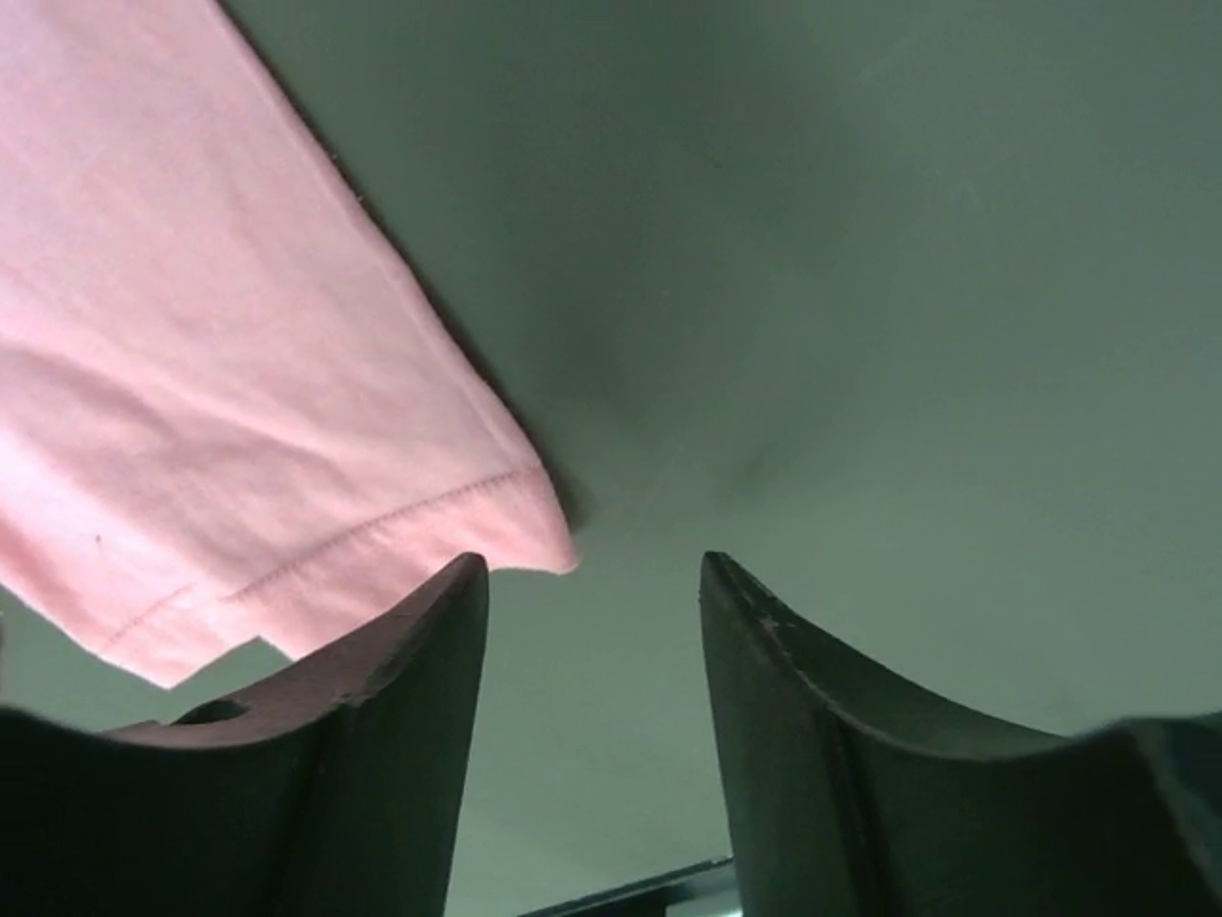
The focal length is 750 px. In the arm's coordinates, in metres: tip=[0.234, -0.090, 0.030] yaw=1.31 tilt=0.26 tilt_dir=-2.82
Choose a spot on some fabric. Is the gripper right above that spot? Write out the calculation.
Fabric: pixel (252, 440)
Where the gripper would land: (606, 501)
Error right in the picture ~ -0.078 m
Error up in the picture ~ 0.011 m
Picture right, in the arm's axes = (cos(yaw), sin(yaw)) = (cos(1.31), sin(1.31)) = (0.258, 0.966)
Picture up, in the arm's axes = (-sin(yaw), cos(yaw)) = (-0.966, 0.258)
Move = error right * picture right + error up * picture up = -0.078 * (0.258, 0.966) + 0.011 * (-0.966, 0.258) = (-0.031, -0.073) m
Target = tip + move = (0.234, -0.090) + (-0.031, -0.073) = (0.203, -0.163) m
Distance to move = sqrt((-0.031)**2 + (-0.073)**2) = 0.079 m
Lined up (within 0.02 m)? 0.079 >= 0.02, so no
